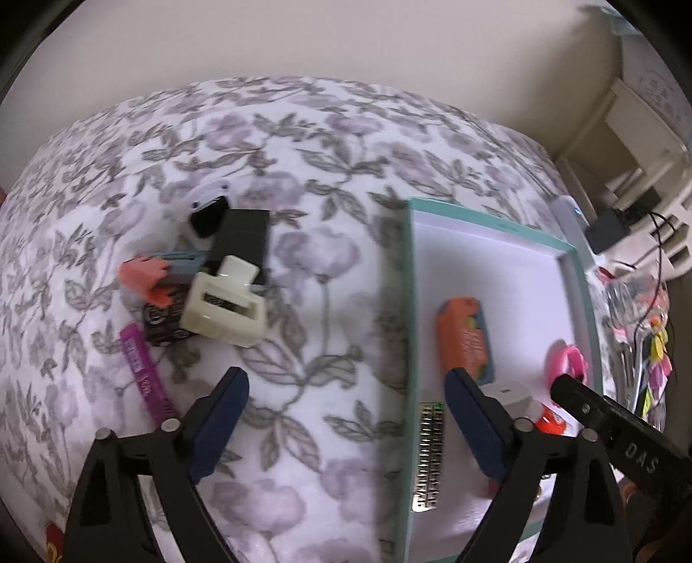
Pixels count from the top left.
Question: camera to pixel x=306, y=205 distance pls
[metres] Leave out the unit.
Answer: 0.221

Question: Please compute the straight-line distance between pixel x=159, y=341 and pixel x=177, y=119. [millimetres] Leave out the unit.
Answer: 319

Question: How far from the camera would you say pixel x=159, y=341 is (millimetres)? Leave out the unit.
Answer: 153

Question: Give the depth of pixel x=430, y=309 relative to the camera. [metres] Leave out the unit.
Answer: 0.199

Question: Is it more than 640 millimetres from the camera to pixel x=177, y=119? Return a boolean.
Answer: False

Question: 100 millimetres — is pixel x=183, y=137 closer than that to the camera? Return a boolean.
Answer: False

